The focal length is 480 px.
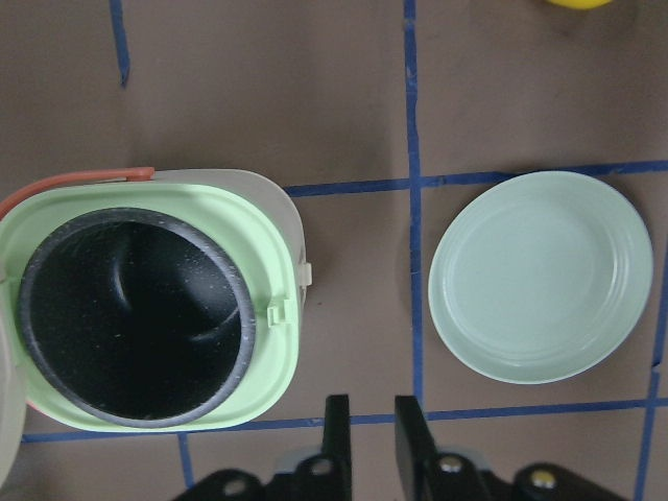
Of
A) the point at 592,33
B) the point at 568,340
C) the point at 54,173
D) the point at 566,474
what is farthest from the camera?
the point at 568,340

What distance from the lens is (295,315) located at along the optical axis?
0.936 feet

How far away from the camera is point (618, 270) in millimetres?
444

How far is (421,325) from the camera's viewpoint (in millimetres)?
471

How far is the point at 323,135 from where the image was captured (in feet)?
1.40

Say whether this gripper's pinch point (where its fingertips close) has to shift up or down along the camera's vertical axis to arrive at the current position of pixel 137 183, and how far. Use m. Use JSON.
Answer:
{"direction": "up", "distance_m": 0.096}

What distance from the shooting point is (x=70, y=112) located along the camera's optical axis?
42.2 cm

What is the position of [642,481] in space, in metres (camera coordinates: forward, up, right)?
(0.514, -0.252, 0.325)

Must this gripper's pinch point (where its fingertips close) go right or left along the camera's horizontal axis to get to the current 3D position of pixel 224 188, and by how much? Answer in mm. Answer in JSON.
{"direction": "left", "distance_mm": 78}

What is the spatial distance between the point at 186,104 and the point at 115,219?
0.20 meters

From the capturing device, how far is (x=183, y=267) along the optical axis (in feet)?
1.32

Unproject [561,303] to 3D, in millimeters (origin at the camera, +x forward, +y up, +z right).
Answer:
(456, -53, 209)

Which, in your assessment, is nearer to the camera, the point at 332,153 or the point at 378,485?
the point at 332,153

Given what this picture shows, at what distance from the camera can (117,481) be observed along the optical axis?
520 millimetres

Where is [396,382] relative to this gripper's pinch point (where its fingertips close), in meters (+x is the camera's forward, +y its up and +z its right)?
(0.327, -0.076, 0.046)

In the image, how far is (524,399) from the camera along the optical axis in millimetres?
490

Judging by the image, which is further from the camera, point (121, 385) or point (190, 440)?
point (190, 440)

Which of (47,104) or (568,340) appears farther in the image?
(568,340)

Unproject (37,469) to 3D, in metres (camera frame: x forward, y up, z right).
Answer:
(0.515, -0.239, -0.326)

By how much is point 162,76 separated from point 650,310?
0.50m

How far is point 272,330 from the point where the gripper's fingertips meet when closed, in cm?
12.7

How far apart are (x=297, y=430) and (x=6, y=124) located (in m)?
0.40

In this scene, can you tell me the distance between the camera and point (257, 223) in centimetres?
27.1

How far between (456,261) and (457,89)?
0.15 metres

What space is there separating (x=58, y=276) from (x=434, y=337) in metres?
0.33

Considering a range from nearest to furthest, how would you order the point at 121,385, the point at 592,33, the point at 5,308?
the point at 5,308
the point at 121,385
the point at 592,33

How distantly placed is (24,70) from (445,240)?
39.3 centimetres
